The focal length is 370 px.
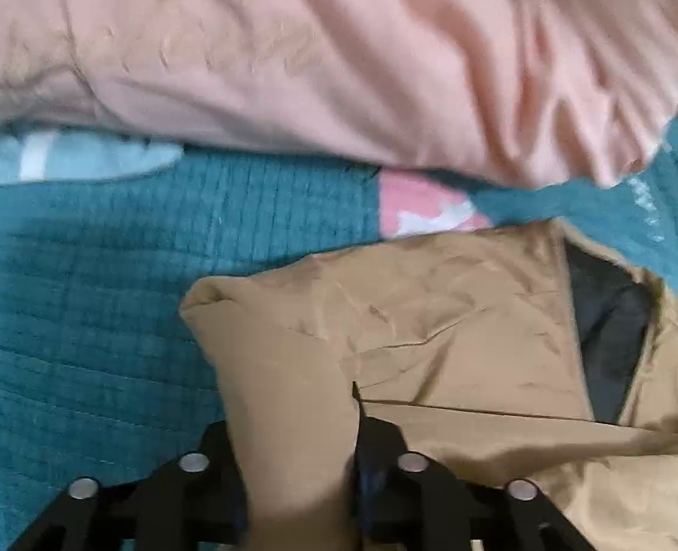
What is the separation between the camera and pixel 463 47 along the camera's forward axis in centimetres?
11.1

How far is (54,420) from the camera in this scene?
100mm

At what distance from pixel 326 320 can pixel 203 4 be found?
117mm

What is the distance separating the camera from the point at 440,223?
0.171 meters

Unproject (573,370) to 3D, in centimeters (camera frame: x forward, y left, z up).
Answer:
(15.2, -11.9, -4.5)

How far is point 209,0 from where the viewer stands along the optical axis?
0.091 metres

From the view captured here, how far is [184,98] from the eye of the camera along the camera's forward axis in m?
0.123

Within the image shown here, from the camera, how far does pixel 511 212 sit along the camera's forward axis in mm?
188

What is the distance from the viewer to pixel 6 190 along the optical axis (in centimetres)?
12.1

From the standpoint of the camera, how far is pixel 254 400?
0.287ft

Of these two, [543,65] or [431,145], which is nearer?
[543,65]

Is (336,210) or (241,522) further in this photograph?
(336,210)

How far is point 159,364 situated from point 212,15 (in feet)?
0.409

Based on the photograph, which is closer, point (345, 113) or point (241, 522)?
point (241, 522)

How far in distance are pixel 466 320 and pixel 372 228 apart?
0.056 metres

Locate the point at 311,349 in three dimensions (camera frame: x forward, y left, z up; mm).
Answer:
(104, 8, -21)

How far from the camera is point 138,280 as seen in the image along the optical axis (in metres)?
0.126

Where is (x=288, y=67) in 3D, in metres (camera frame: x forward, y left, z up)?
(0.116, 0.016, 0.075)

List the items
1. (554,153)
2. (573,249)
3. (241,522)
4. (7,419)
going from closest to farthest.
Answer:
(241,522) → (7,419) → (554,153) → (573,249)

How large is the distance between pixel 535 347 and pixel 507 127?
0.097 meters

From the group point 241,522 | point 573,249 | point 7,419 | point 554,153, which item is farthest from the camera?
point 573,249

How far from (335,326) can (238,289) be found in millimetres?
35

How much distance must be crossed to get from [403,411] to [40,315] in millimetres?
146
